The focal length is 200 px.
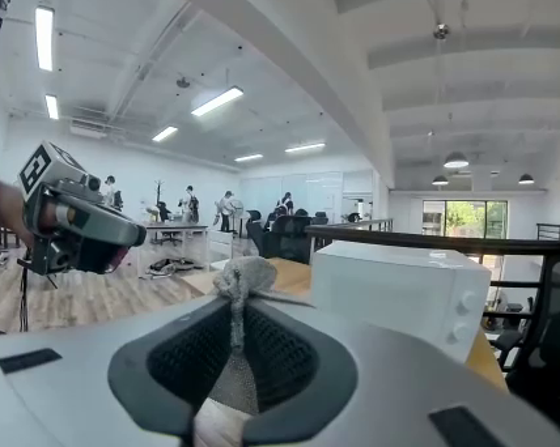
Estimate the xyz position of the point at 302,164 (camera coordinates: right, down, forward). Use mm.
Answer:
(741, -1831, 6038)

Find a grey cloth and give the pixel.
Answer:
(244, 279)

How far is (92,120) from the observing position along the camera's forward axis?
333.6 centimetres

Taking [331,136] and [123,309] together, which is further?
[331,136]

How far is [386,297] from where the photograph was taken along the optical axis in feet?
1.56

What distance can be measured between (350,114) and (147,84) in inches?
156.71

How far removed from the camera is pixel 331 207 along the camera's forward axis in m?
5.83

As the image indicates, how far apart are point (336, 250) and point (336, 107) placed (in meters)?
1.79

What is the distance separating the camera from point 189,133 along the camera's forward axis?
5589mm

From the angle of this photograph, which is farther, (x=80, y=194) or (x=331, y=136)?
(x=331, y=136)

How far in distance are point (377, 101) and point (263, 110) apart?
2.68 metres

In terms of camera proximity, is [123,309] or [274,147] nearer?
[123,309]

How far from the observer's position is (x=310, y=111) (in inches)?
184.32

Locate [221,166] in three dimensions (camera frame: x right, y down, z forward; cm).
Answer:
(-203.8, -201.4, 662.1)

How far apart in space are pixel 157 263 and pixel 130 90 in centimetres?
357.4

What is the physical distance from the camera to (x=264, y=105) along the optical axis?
4289mm

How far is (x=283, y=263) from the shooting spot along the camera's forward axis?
54.55 inches

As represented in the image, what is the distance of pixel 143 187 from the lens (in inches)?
198.89
